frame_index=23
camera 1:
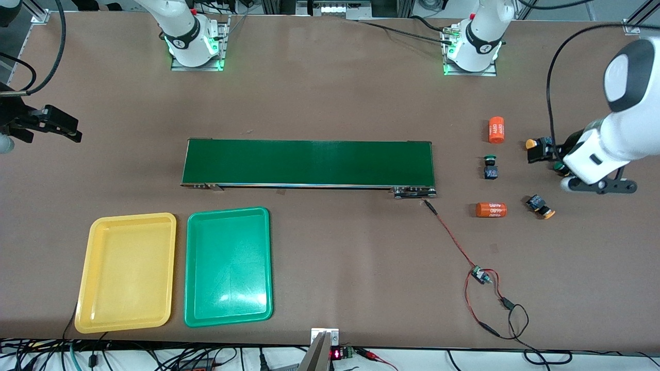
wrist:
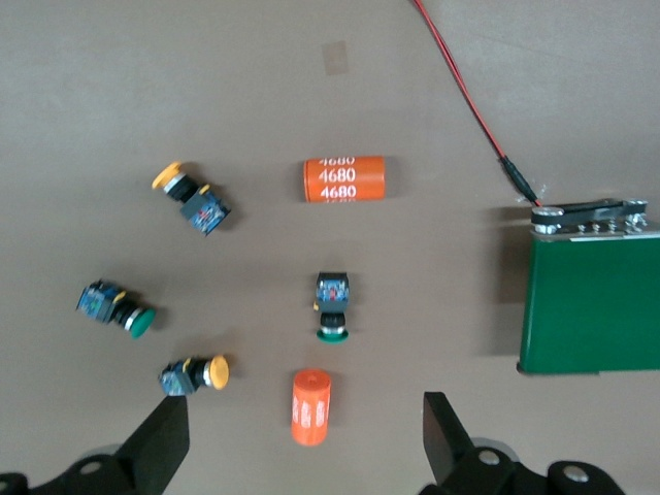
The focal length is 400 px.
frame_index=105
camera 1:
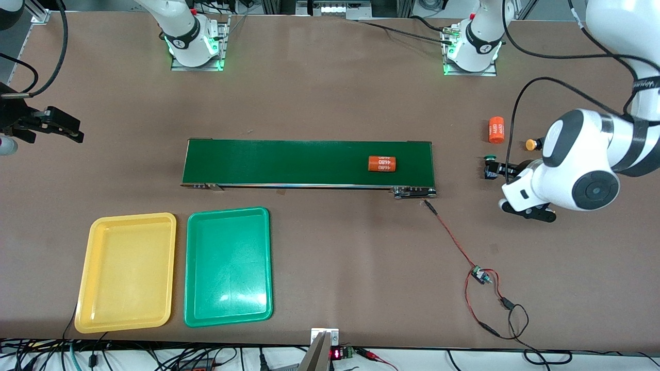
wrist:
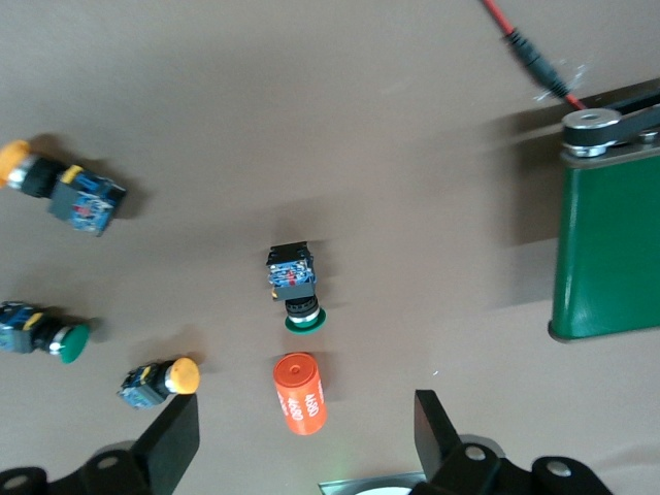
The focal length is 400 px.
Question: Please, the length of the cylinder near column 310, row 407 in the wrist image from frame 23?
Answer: 0.094 m

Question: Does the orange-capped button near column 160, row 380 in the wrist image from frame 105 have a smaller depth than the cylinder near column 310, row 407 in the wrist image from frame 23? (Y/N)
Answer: Y

